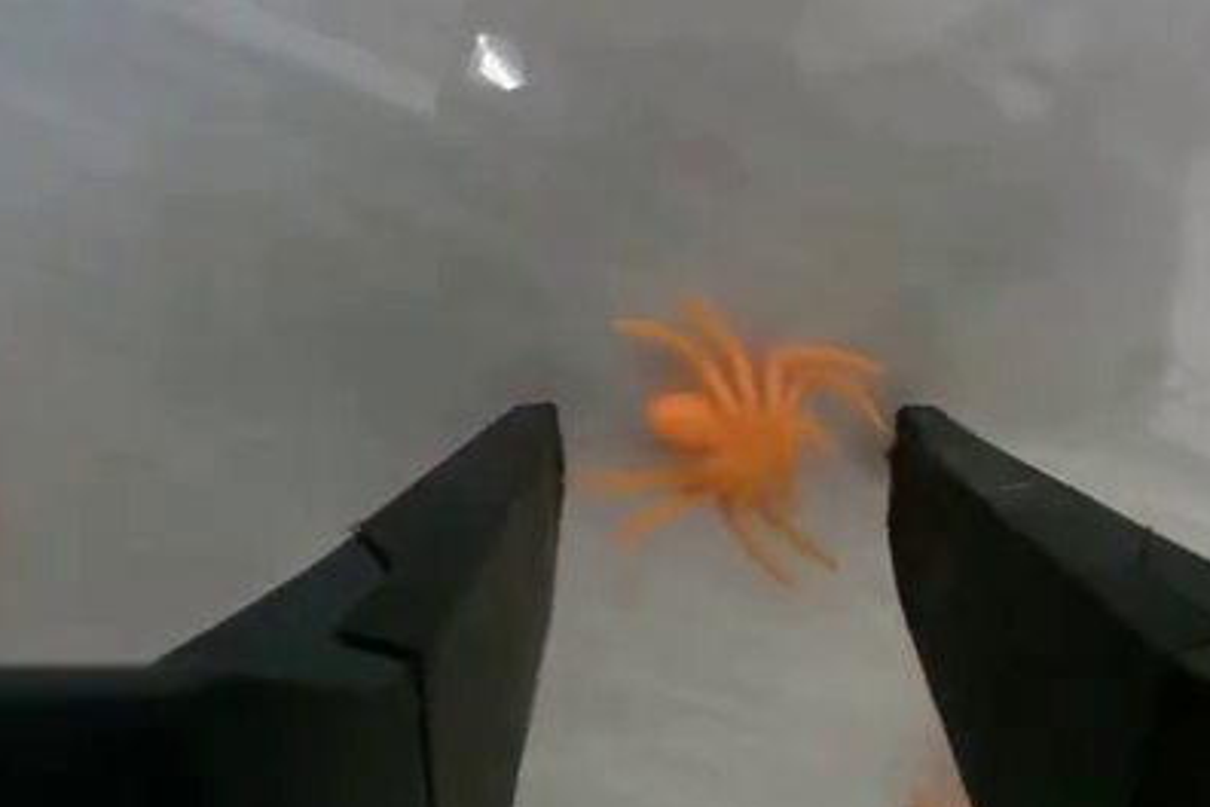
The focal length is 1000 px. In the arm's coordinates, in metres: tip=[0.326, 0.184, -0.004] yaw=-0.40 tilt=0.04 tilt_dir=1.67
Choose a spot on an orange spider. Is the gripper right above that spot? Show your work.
Orange spider: at (734, 429)
Going straight down, the gripper lands at: (741, 452)
Error right in the picture ≈ 0.000 m
Error up in the picture ≈ 0.003 m
Picture right, in the arm's axes = (cos(yaw), sin(yaw)) = (cos(-0.40), sin(-0.40)) = (0.921, -0.389)
Picture up, in the arm's axes = (-sin(yaw), cos(yaw)) = (0.389, 0.921)
Move = error right × picture right + error up × picture up = 0.000 × (0.921, -0.389) + 0.003 × (0.389, 0.921) = (0.001, 0.003) m
New position = tip + move = (0.326, 0.184) + (0.001, 0.003) = (0.327, 0.187) m
Length of the move = √(0.001² + 0.003²) = 0.003 m
Lined up (within 0.02 m)? 0.003 < 0.02, so yes
